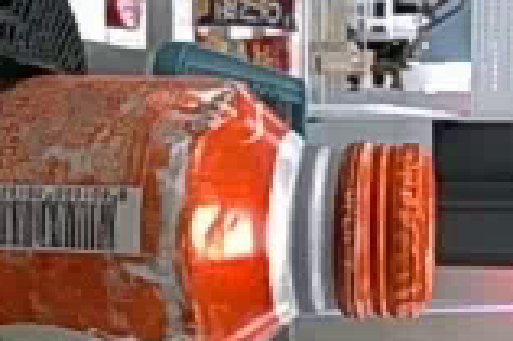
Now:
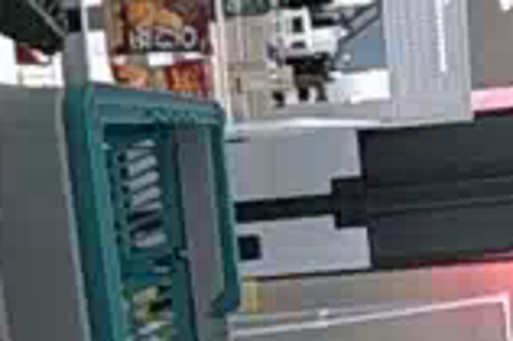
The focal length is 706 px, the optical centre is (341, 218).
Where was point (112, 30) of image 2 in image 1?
[198, 0]
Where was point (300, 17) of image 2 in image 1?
[383, 2]
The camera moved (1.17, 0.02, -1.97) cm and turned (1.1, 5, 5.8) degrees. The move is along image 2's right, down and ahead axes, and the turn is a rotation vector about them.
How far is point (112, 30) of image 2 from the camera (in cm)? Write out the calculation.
Match in image 1: (198, 0)
Lens distortion: small
With the camera's turn undone = (198, 0) rotated by (-1.1, -5, -5.8) degrees = (112, 29)
Disparity in y = 29 - 30 = -1 px, too small to triangulate
Estimated depth ~ 155.8 cm
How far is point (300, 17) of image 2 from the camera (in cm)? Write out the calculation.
Match in image 1: (383, 2)
Lens distortion: small
With the camera's turn undone = (383, 2) rotated by (-1.1, -5, -5.8) degrees = (300, 17)
Disparity in x = 300 - 300 = 0 px, too small to triangulate
Estimated depth ~ 406.4 cm
